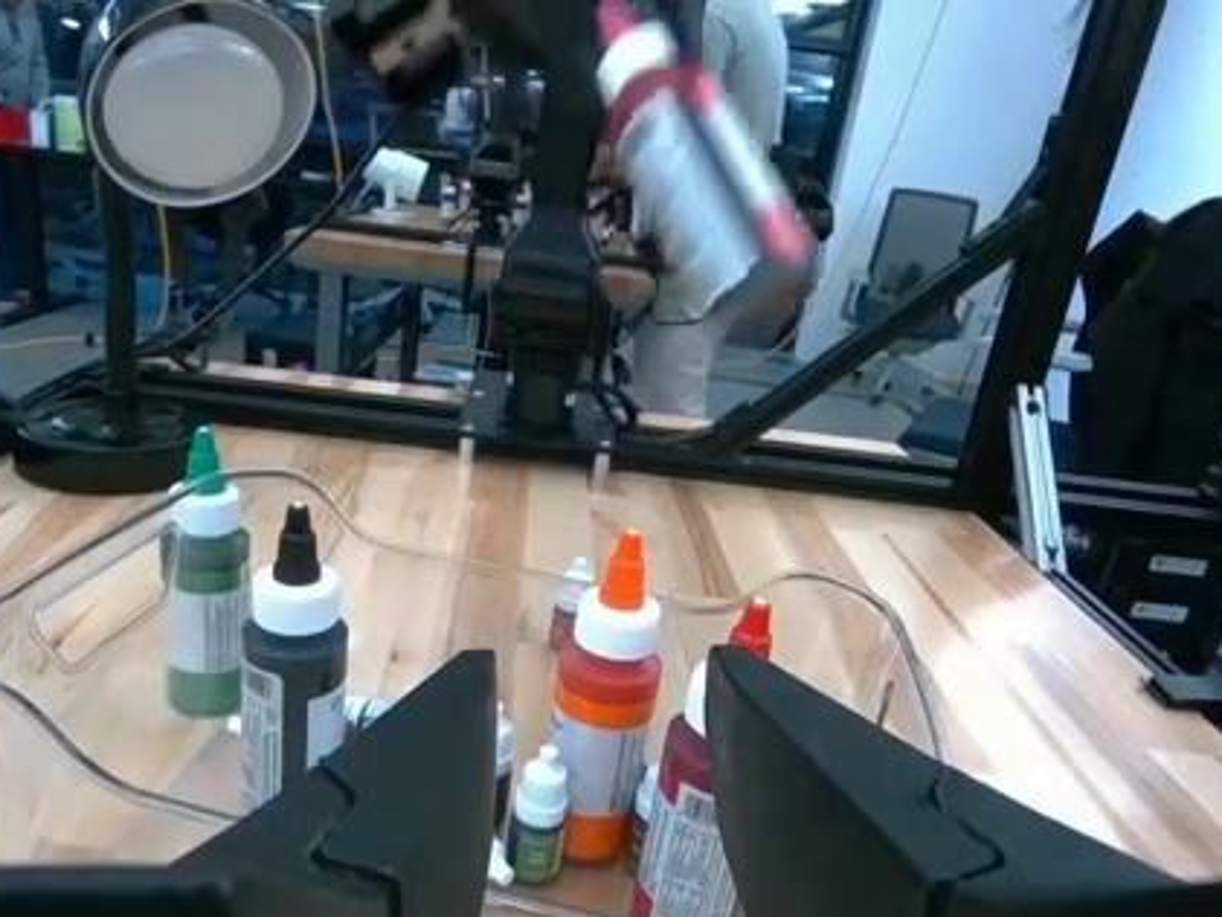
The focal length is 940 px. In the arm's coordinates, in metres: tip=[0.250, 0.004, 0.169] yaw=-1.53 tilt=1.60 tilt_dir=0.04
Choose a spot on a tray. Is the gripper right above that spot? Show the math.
Tray: pixel (27, 622)
Going straight down, the gripper lands: below the picture
Offset right in the picture ~ -0.232 m
Offset up in the picture ~ 0.315 m
Picture right, in the arm's axes = (cos(yaw), sin(yaw)) = (cos(-1.53), sin(-1.53)) = (0.041, -0.999)
Picture up, in the arm's axes = (-sin(yaw), cos(yaw)) = (0.999, 0.041)
Move = offset right * picture right + offset up * picture up = -0.232 * (0.041, -0.999) + 0.315 * (0.999, 0.041) = (0.305, 0.245) m
Target = tip + move = (0.250, 0.004) + (0.305, 0.245) = (0.555, 0.249) m
Length of the move = sqrt(0.305**2 + 0.245**2) = 0.391 m
Lined up (within 0.02 m)? 0.391 >= 0.02, so no
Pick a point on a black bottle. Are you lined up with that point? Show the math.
Black bottle: pixel (291, 645)
Going straight down, the gripper lands: below the picture
Offset right in the picture ~ -0.068 m
Offset up in the picture ~ 0.141 m
Picture right, in the arm's axes = (cos(yaw), sin(yaw)) = (cos(-1.53), sin(-1.53)) = (0.041, -0.999)
Picture up, in the arm's axes = (-sin(yaw), cos(yaw)) = (0.999, 0.041)
Move = offset right * picture right + offset up * picture up = -0.068 * (0.041, -0.999) + 0.141 * (0.999, 0.041) = (0.138, 0.074) m
Target = tip + move = (0.250, 0.004) + (0.138, 0.074) = (0.388, 0.078) m
Length of the move = sqrt(0.138**2 + 0.074**2) = 0.157 m
Lined up (within 0.02 m)? 0.157 >= 0.02, so no
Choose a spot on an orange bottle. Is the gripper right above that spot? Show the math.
Orange bottle: pixel (605, 697)
Going straight down, the gripper lands: below the picture
Offset right in the picture ~ 0.027 m
Offset up in the picture ~ 0.180 m
Picture right, in the arm's axes = (cos(yaw), sin(yaw)) = (cos(-1.53), sin(-1.53)) = (0.041, -0.999)
Picture up, in the arm's axes = (-sin(yaw), cos(yaw)) = (0.999, 0.041)
Move = offset right * picture right + offset up * picture up = 0.027 * (0.041, -0.999) + 0.180 * (0.999, 0.041) = (0.181, -0.020) m
Target = tip + move = (0.250, 0.004) + (0.181, -0.020) = (0.431, -0.016) m
Length of the move = sqrt(0.181**2 + (-0.020)**2) = 0.182 m
Lined up (within 0.02 m)? 0.182 >= 0.02, so no
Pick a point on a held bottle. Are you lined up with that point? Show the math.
Held bottle: pixel (698, 146)
Going straight down, the gripper lands: below the picture
Offset right in the picture ~ 0.031 m
Offset up in the picture ~ 0.196 m
Picture right, in the arm's axes = (cos(yaw), sin(yaw)) = (cos(-1.53), sin(-1.53)) = (0.041, -0.999)
Picture up, in the arm's axes = (-sin(yaw), cos(yaw)) = (0.999, 0.041)
Move = offset right * picture right + offset up * picture up = 0.031 * (0.041, -0.999) + 0.196 * (0.999, 0.041) = (0.197, -0.023) m
Target = tip + move = (0.250, 0.004) + (0.197, -0.023) = (0.447, -0.019) m
Length of the move = sqrt(0.197**2 + (-0.023)**2) = 0.198 m
Lined up (within 0.02 m)? 0.198 >= 0.02, so no
